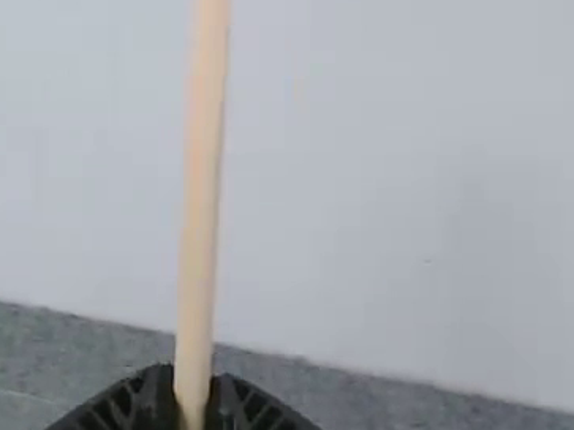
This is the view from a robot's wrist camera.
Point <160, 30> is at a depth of 456 millimetres.
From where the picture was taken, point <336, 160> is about 489 millimetres away.
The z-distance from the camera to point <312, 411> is 528 millimetres.
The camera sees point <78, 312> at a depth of 593 millimetres.
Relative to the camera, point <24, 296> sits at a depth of 593 millimetres.
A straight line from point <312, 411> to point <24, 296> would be 262 millimetres long.
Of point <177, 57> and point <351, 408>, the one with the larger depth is point <351, 408>.
